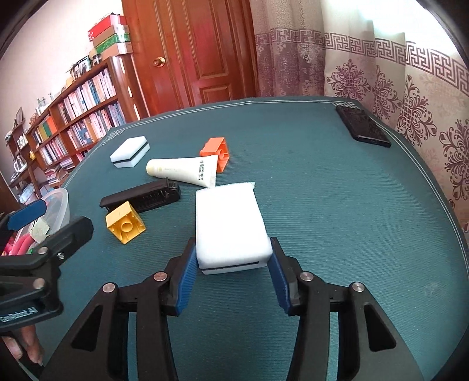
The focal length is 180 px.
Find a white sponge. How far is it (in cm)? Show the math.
Pixel: (232, 238)
Opposite edges: (196, 233), (263, 222)
Span in pixels = sqrt((263 - 196)^2 + (233 - 222)^2) = 68 px
Actual span: about 4.3 cm
Depth = focal length * actual span / span in pixels = 180 * 4.3 / 68 = 11.4 cm
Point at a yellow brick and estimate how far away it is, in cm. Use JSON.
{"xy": [124, 222], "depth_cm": 15.3}
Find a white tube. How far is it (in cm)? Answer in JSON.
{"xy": [199, 171], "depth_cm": 19.5}
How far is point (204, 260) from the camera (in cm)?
9.9
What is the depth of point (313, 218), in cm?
15.0
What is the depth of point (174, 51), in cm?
77.1
